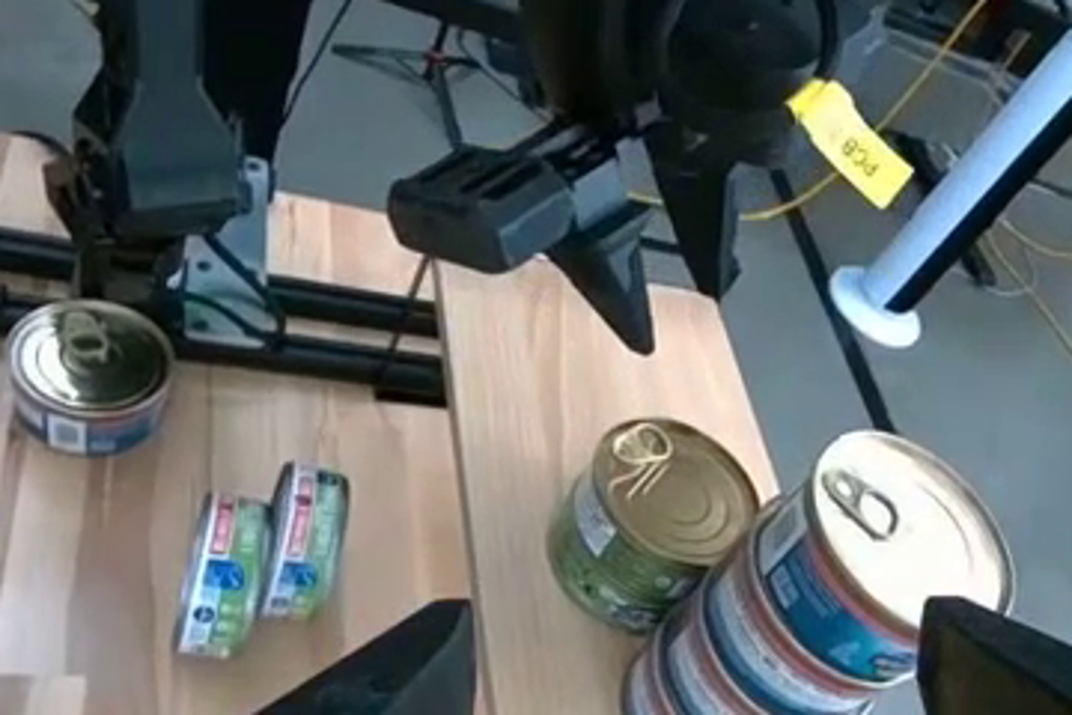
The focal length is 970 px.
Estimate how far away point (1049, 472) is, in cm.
264.6
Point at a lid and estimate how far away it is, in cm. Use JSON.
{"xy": [671, 481], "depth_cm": 45.2}
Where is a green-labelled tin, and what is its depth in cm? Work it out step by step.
Location: (233, 519)
Opposite edges: (208, 657), (243, 500)
Size in the image = sqrt((243 - 208)^2 + (657 - 500)^2) = 161 px
Physical size ≈ 8.1 cm
Depth = focal length * physical size / size in the image = 970 * 8.1 / 161 = 48.8 cm
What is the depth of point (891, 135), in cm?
345.4
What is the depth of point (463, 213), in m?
0.279
